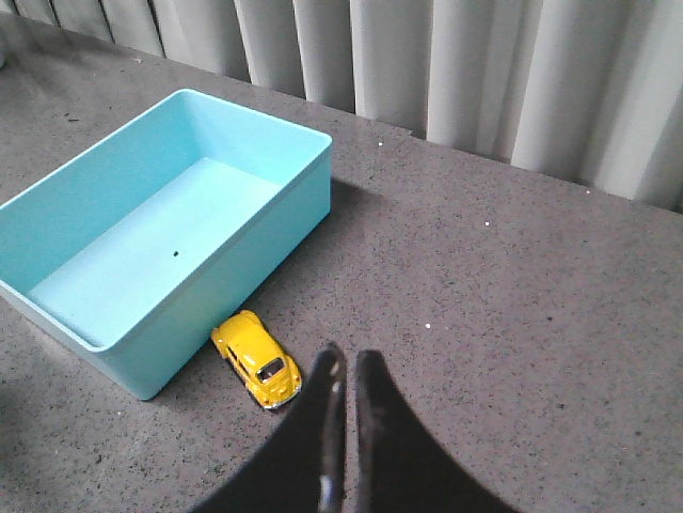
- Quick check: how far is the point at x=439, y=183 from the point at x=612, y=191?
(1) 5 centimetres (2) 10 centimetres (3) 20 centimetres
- (3) 20 centimetres
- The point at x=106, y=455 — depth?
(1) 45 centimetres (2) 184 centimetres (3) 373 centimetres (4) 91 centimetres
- (1) 45 centimetres
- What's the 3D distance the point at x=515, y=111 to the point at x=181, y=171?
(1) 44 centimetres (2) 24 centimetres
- (1) 44 centimetres
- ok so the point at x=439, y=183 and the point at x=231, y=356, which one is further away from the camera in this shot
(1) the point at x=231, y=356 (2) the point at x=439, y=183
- (2) the point at x=439, y=183
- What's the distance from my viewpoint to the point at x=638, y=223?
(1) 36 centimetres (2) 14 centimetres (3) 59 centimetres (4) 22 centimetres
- (3) 59 centimetres
